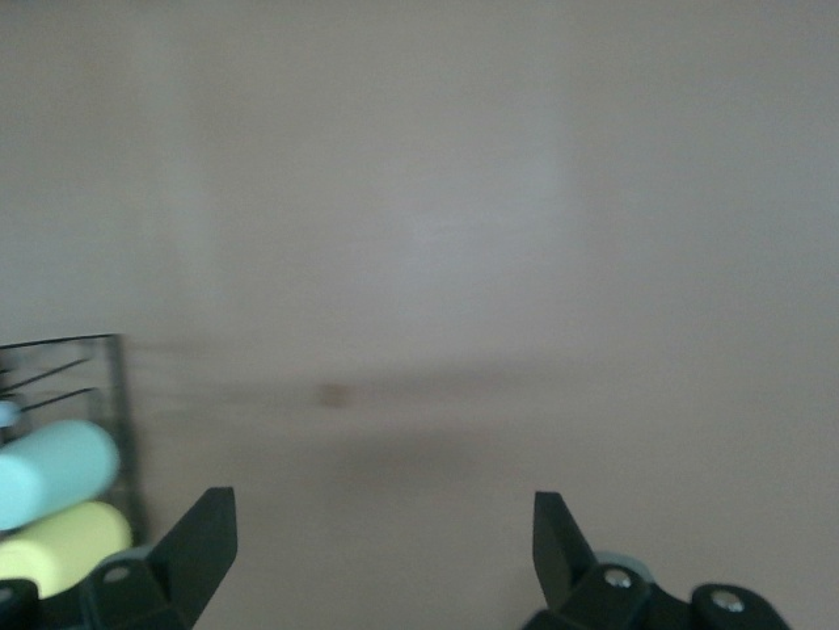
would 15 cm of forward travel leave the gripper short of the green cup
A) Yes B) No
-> A)
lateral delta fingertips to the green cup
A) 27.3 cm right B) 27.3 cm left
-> B)
